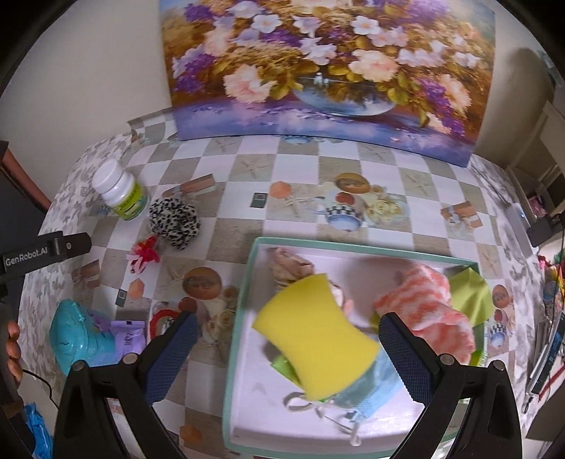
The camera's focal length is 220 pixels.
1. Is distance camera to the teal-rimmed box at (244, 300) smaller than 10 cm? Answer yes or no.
No.
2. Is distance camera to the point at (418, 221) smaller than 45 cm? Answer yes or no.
Yes.
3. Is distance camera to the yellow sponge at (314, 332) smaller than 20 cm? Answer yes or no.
Yes.
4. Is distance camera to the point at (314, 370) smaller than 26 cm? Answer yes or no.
Yes.
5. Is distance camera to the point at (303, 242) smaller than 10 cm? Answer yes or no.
No.
